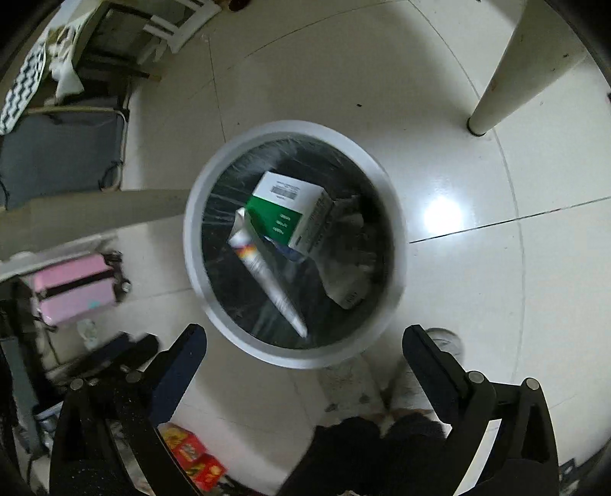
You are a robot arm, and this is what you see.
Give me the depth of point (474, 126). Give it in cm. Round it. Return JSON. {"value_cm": 26}
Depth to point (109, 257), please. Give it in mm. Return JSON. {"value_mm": 813}
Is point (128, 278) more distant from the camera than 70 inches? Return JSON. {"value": false}
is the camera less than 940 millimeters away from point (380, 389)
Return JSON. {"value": true}
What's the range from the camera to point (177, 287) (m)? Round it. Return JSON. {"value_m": 0.61}
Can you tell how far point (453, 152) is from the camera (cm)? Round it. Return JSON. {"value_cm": 29}
